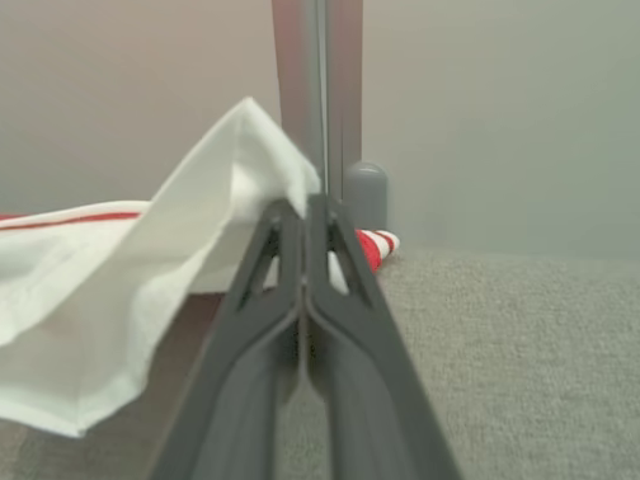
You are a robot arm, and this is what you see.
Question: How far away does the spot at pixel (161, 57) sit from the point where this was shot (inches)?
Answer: 21.2 inches.

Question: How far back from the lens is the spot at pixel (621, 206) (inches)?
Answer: 22.1 inches.

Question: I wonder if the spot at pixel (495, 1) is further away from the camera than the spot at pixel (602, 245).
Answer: No.

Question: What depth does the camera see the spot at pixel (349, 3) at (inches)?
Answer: 19.6 inches.

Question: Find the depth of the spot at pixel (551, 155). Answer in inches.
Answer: 21.5 inches.

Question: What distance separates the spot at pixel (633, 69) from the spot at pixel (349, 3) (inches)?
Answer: 9.0 inches.

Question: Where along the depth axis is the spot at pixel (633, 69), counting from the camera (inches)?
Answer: 19.4 inches.

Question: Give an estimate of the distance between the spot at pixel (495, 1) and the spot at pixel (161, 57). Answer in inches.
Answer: 11.2 inches.

